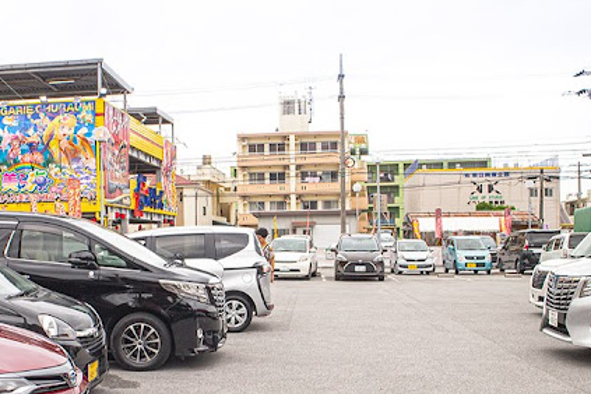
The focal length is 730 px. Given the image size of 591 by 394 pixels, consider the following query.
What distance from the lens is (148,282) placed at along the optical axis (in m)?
8.21

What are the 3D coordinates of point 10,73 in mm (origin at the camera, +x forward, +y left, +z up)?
(27623, 11042, 4822)

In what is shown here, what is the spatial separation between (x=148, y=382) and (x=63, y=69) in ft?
72.8

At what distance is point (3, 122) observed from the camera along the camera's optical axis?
2698 cm

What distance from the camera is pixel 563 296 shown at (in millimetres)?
9323

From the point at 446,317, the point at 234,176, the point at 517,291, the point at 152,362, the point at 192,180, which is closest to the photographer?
the point at 152,362

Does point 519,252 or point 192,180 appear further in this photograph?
point 192,180

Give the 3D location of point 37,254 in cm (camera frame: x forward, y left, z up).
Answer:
(844, 310, -69)

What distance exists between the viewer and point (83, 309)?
22.5 ft

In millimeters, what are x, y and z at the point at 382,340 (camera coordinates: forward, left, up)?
(11170, -1303, -2184)

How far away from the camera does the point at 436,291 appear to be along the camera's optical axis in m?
21.8

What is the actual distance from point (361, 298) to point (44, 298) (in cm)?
1302

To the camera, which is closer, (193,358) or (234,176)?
(193,358)

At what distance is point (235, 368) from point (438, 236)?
171ft

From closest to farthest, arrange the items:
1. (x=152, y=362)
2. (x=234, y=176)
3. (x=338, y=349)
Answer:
1. (x=152, y=362)
2. (x=338, y=349)
3. (x=234, y=176)

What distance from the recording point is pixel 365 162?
81185 millimetres

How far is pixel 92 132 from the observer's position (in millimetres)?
26536

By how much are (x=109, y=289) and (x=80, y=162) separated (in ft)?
63.9

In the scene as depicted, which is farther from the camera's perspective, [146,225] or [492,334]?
[146,225]

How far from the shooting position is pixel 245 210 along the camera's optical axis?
237 ft

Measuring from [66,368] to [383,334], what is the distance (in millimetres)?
8172

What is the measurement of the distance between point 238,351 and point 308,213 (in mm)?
60277

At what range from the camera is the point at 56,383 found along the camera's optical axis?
4.03 m
